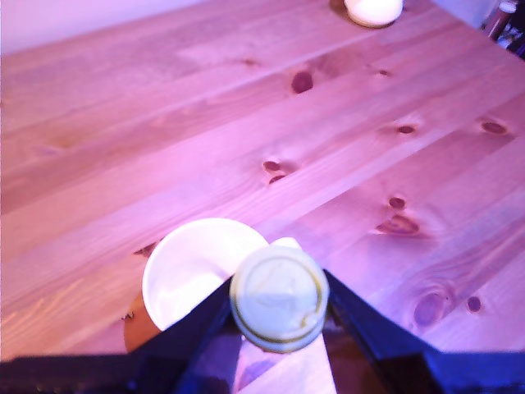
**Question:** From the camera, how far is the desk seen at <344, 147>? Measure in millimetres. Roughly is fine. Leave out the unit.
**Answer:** 403

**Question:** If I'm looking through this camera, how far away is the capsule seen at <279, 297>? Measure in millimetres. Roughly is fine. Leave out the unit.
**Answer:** 104

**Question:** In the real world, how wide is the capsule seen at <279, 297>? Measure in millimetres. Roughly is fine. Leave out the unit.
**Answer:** 30

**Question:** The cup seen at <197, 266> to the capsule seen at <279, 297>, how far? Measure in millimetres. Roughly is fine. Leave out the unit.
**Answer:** 192

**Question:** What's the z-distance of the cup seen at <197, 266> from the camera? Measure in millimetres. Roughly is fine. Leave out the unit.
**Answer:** 286

